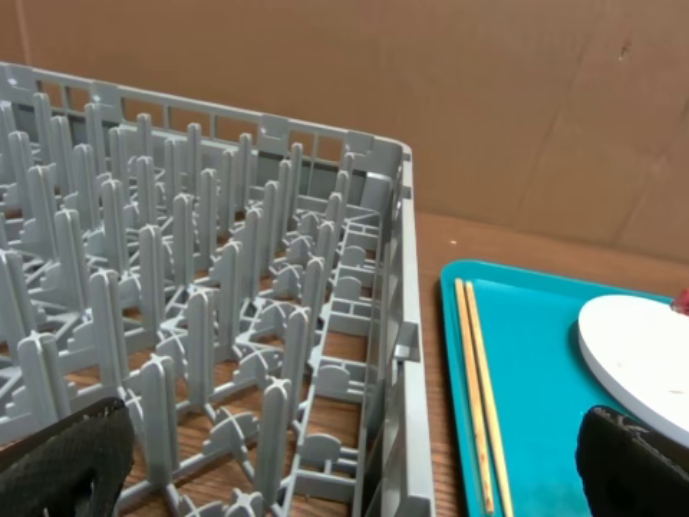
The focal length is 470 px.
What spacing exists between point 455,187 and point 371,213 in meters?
0.14

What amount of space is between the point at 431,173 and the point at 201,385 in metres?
0.42

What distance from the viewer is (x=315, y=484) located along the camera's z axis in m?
0.24

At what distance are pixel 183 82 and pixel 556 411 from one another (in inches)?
21.39

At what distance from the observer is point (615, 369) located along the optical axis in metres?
0.37

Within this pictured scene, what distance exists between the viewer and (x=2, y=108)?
48.2cm

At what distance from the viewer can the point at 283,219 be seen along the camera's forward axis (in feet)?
1.50

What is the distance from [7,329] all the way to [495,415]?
0.30 metres

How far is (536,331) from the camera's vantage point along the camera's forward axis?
416 millimetres

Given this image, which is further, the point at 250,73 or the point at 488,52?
the point at 250,73

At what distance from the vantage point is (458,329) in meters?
0.40

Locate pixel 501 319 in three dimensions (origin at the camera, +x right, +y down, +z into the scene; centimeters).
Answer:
(14.4, 5.6, 42.3)

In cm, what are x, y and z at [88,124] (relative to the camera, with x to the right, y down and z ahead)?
(-27.2, -14.3, 50.1)

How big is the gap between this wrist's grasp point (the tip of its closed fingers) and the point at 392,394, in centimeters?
12.8

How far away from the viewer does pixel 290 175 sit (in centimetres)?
45.2

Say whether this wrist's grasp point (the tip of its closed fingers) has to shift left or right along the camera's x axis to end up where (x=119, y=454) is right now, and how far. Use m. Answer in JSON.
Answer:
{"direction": "left", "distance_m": 0.046}

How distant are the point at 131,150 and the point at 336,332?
294 millimetres

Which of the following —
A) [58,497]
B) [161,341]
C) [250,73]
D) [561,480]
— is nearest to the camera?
[58,497]

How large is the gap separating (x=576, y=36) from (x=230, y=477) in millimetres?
539

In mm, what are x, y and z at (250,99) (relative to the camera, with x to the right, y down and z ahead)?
(-116, -196, 580)

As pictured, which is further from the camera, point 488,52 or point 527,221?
point 527,221

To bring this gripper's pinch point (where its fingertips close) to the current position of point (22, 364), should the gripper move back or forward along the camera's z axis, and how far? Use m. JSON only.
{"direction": "forward", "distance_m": 0.101}

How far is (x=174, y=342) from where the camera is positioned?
0.29 m

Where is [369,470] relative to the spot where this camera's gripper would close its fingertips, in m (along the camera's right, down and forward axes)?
(0.011, 0.072, 0.137)

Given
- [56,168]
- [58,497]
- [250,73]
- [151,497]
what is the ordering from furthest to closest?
[250,73] > [56,168] > [151,497] > [58,497]

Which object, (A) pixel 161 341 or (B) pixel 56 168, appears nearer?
(A) pixel 161 341

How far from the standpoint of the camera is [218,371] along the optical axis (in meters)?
0.31
